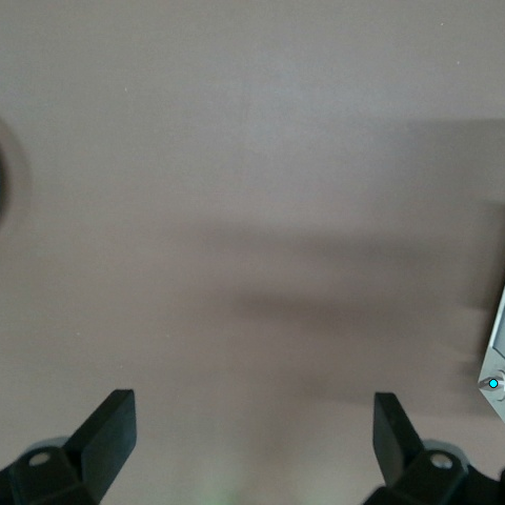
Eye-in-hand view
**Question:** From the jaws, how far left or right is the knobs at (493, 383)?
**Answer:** Right by 260 millimeters

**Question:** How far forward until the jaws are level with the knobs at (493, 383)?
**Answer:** ~322 millimeters

